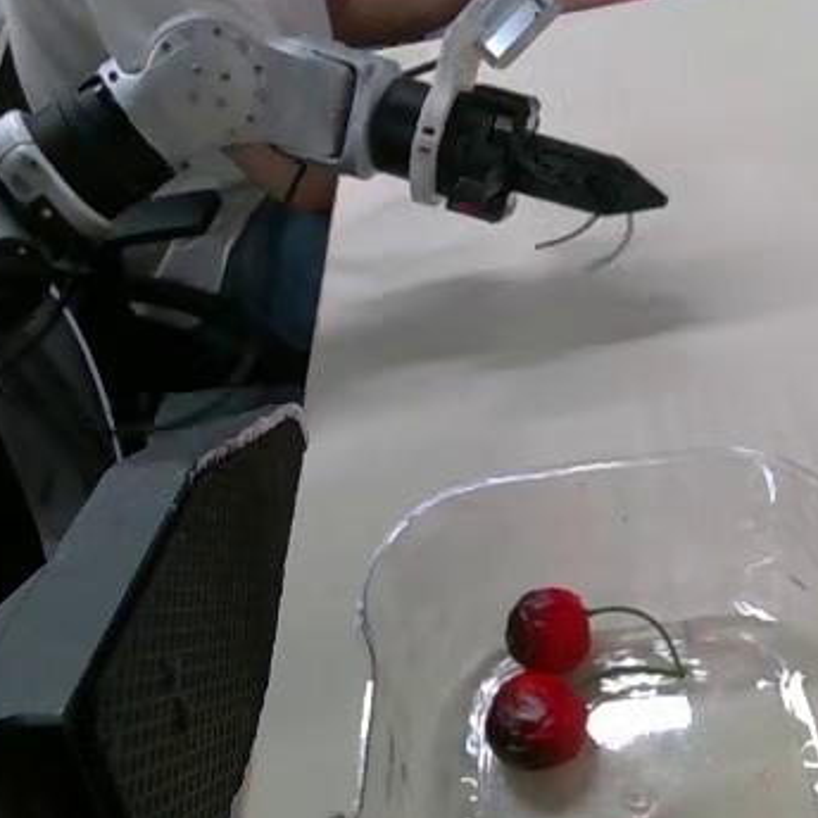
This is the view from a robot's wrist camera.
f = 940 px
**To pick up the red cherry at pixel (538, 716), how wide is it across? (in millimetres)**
33 millimetres

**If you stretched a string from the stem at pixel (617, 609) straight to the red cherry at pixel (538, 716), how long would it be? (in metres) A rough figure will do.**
0.05 metres

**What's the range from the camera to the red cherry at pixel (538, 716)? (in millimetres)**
299 millimetres

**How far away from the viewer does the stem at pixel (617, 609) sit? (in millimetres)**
334 millimetres

